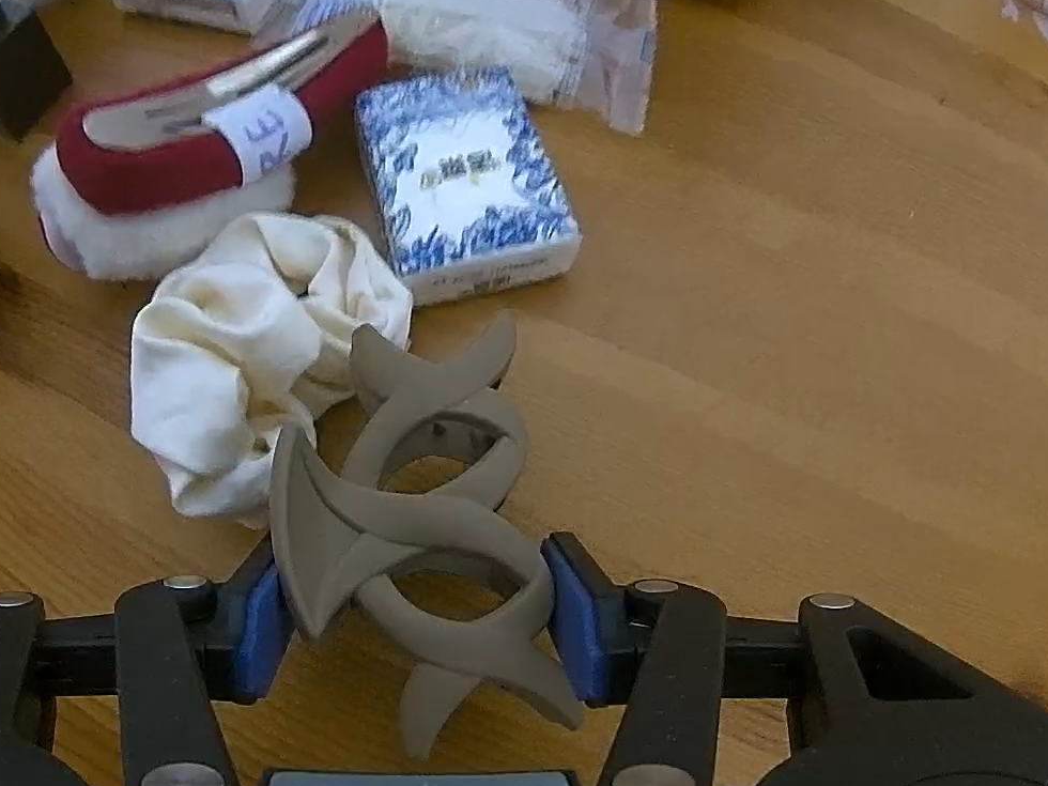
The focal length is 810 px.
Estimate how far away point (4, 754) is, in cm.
5.5
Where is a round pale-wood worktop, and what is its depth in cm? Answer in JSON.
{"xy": [858, 367], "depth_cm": 20.3}
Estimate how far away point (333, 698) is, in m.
0.175
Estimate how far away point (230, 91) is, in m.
0.192
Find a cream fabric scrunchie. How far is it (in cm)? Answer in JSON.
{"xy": [259, 367], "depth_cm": 16.9}
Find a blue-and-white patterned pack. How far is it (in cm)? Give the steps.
Position in the image: (466, 174)
Edges: (374, 201), (553, 162)
Size in the image = √((553 − 374)² + (201 − 162)²) = 183 px
True size ≈ 4.8 cm
Distance = focal length × true size / size in the image = 810 × 4.8 / 183 = 21.2 cm
